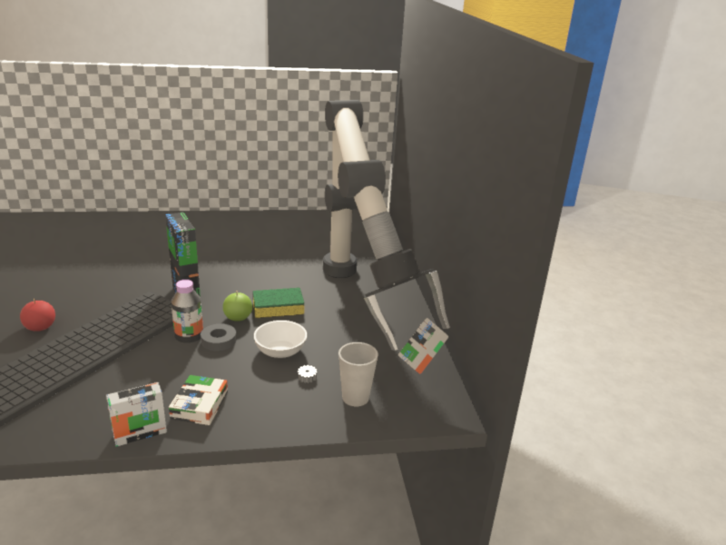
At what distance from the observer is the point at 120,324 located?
1.24 meters

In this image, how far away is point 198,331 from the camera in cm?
122.9

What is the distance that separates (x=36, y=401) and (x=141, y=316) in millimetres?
276

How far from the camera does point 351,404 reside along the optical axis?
1.09 metres

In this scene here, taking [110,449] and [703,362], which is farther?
[703,362]

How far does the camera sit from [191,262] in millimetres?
1297

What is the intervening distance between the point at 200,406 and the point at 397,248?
424 mm

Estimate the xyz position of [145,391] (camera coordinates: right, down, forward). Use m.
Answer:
(-0.336, 0.184, 0.966)

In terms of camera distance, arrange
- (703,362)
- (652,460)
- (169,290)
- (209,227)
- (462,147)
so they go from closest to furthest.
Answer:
1. (462,147)
2. (169,290)
3. (209,227)
4. (652,460)
5. (703,362)

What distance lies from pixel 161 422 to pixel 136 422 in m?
0.04

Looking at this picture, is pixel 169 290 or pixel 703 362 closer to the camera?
pixel 169 290

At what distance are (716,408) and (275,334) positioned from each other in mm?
1710

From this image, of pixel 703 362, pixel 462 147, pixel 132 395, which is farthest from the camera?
pixel 703 362

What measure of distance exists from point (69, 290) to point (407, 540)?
103.3 cm

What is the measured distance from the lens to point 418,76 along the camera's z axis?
151.8 cm

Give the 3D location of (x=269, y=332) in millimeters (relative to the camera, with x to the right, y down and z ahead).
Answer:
(-186, 120, 1241)

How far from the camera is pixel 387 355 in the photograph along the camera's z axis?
4.020 ft

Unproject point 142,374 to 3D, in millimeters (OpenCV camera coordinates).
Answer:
(-400, 185, 1133)

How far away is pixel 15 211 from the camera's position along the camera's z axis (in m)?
1.73

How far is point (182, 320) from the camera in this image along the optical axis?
3.943ft

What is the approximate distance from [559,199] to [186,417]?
0.67 m

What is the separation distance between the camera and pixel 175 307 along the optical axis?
1193 mm
